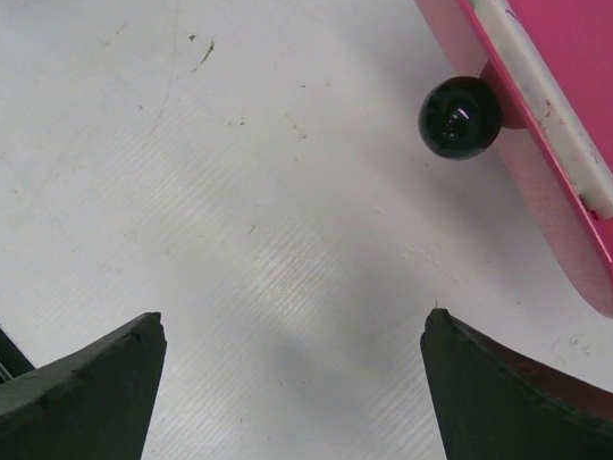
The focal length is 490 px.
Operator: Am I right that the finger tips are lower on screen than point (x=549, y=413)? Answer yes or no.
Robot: No.
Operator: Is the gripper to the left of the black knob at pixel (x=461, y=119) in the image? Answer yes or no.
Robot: yes
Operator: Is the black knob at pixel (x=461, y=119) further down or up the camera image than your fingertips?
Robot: The black knob at pixel (x=461, y=119) is further up in the camera image.
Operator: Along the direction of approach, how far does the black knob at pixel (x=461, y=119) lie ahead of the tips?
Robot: Something like 71 millimeters.
